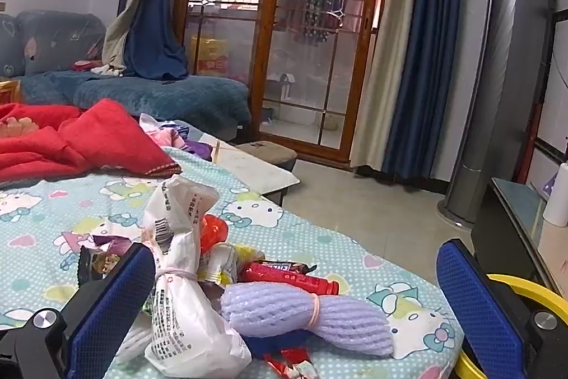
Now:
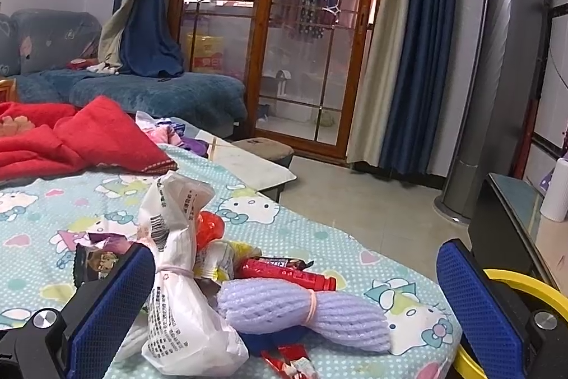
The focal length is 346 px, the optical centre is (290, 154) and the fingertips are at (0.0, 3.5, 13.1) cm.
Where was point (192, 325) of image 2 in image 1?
[196, 328]
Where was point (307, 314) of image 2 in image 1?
[310, 317]
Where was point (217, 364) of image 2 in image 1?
[220, 367]
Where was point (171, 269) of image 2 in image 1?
[175, 273]
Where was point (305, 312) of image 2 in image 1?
[308, 316]
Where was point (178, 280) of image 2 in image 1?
[182, 283]
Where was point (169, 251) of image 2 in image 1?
[173, 254]
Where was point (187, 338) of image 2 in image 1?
[191, 341]
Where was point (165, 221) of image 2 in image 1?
[170, 224]
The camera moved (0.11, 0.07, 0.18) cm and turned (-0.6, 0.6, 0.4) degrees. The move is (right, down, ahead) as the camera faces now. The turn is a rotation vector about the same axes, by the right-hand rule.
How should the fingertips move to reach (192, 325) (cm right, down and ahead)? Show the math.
In image 1: (196, 328)
Lens distortion: too large to triangulate
Estimated depth ≈ 20.1 cm
Right of the camera ≈ -6.4 cm
Down from the camera ≈ 11.2 cm
Offset = (right, down, depth) - fingertips = (-6.4, 11.2, 20.1) - (0.0, 3.5, 13.1) = (-6.4, 7.7, 7.0) cm
Between the fingers? no
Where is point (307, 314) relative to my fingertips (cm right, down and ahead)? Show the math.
In image 1: (310, 317)
Lens distortion: too large to triangulate
Estimated depth ≈ 24.7 cm
Right of the camera ≈ 1.3 cm
Down from the camera ≈ 12.4 cm
Offset = (right, down, depth) - fingertips = (1.3, 12.4, 24.7) - (0.0, 3.5, 13.1) = (1.3, 8.9, 11.6) cm
Between the fingers? no
